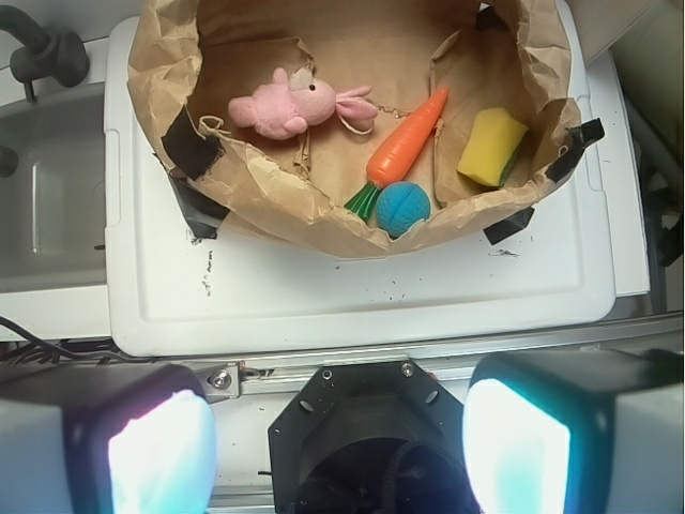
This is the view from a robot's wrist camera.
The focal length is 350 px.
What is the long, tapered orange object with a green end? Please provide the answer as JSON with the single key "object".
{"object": "carrot"}
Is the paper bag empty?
No, the paper bag contains several objects.
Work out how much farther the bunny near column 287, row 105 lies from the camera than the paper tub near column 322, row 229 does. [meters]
Roughly 0.080 m.
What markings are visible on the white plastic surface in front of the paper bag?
The white surface bears several small, dark scuffs and specks.
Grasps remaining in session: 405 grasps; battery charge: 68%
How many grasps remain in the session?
405 grasps
